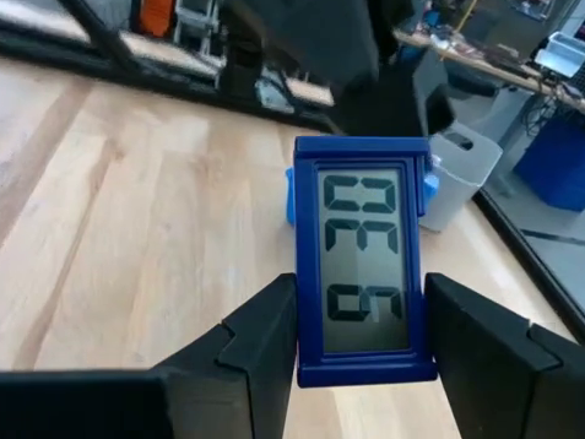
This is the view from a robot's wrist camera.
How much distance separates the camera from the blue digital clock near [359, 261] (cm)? 9.8cm
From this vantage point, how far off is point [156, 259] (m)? 0.323m
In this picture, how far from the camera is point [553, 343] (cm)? 6.2cm
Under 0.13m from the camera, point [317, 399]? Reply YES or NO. NO
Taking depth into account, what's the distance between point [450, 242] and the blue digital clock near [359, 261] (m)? 0.420m
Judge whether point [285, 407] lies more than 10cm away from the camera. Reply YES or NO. NO
